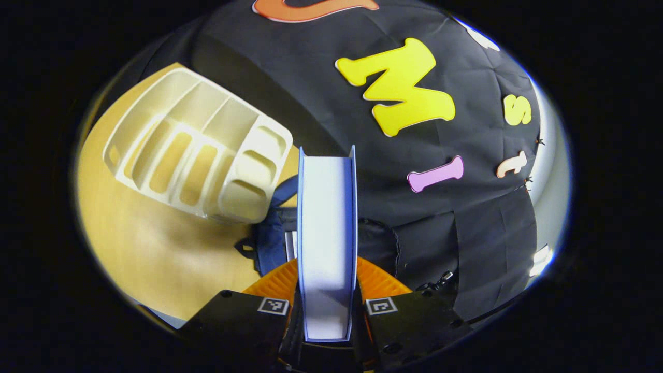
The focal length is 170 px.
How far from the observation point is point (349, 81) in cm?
34.2

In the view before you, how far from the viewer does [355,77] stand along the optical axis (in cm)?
32.9

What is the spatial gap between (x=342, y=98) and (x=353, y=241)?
0.439m

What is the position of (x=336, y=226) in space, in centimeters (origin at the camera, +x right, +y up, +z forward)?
(0.4, -2.8, 10.8)

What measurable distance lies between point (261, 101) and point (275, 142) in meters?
0.243

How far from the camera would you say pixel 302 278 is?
3.81 inches

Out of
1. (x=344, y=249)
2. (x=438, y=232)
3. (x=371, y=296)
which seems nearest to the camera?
(x=371, y=296)

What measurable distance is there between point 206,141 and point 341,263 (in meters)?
0.431

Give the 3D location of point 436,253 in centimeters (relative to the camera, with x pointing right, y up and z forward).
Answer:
(62.4, -43.3, 75.2)

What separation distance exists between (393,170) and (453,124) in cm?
32.3

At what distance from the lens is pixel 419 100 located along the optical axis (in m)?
0.352

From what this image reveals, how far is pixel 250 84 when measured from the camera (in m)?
0.351

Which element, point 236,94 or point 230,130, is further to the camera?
point 236,94

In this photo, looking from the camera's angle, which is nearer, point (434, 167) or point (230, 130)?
point (230, 130)

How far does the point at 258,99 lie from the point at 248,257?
1.708ft

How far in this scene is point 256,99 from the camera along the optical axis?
0.406 metres

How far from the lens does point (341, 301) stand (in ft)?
0.305

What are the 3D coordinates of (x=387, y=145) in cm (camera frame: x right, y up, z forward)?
(19.8, 17.2, 52.8)

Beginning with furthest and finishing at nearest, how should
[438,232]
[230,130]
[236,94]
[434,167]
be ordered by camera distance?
[438,232] > [434,167] > [236,94] > [230,130]

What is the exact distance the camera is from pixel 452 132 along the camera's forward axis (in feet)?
1.360

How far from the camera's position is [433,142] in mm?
468

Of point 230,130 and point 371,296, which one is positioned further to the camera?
point 230,130

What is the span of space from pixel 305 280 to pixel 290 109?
50.3 cm
